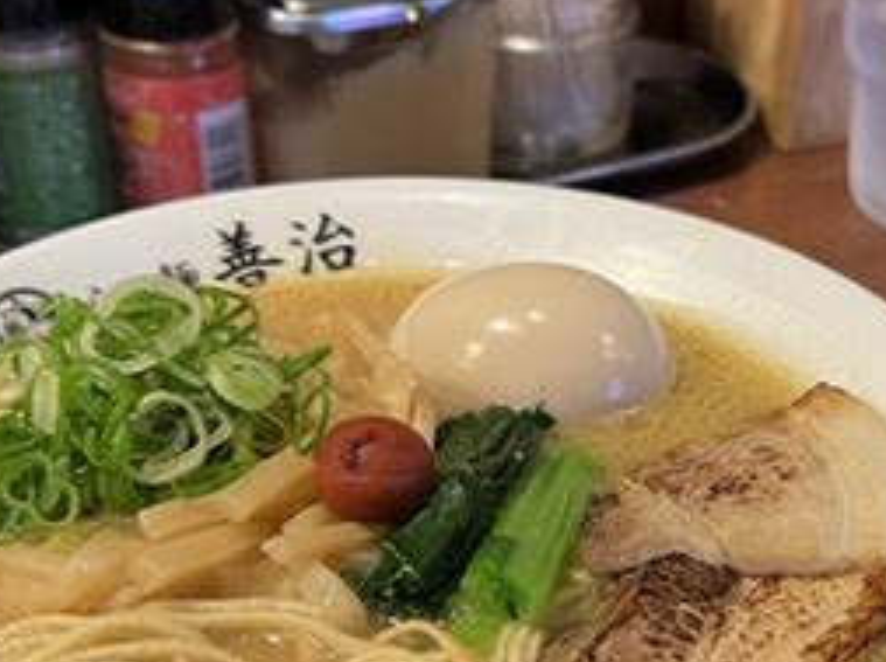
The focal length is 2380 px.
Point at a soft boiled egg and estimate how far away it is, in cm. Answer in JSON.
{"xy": [534, 341], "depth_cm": 52.6}
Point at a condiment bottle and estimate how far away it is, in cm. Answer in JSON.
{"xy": [26, 57], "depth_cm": 60.4}
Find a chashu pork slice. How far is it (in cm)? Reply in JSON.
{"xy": [726, 649], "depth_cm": 45.6}
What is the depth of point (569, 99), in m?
0.699
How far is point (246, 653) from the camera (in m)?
0.462
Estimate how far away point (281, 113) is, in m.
0.641
